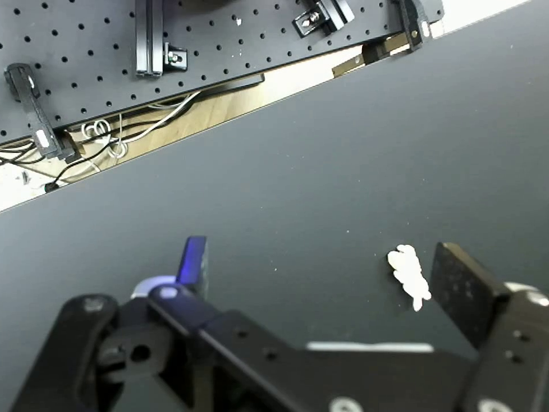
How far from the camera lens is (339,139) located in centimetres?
59.8

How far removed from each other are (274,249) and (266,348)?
1.639 ft

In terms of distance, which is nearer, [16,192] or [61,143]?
[61,143]

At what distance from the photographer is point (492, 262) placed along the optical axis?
72.0 centimetres

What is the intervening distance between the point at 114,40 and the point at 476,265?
465 millimetres

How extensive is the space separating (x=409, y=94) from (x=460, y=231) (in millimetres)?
233

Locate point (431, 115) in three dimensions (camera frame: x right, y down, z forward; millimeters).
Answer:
(231, -134, 643)

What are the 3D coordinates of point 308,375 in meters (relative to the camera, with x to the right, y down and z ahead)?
(0.006, 0.031, 0.077)

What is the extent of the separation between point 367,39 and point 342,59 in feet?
0.46

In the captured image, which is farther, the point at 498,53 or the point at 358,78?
the point at 498,53

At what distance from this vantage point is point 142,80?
49.2 cm

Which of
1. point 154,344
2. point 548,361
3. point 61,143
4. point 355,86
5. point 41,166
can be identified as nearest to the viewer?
point 548,361

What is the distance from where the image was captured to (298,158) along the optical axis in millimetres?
580

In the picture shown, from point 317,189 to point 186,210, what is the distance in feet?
0.61

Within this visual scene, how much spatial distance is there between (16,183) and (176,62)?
2.839 feet

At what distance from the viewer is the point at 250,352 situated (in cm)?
8.6

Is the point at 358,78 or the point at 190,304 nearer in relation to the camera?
the point at 190,304

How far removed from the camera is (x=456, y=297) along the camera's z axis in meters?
0.15

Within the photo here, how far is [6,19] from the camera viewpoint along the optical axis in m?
0.43

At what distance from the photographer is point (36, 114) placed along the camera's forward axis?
1.432 feet

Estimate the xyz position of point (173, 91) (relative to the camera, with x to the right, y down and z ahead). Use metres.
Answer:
(-0.124, -0.141, 0.507)

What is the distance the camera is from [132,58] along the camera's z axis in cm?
48.4

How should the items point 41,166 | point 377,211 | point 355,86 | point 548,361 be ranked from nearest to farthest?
point 548,361, point 355,86, point 377,211, point 41,166
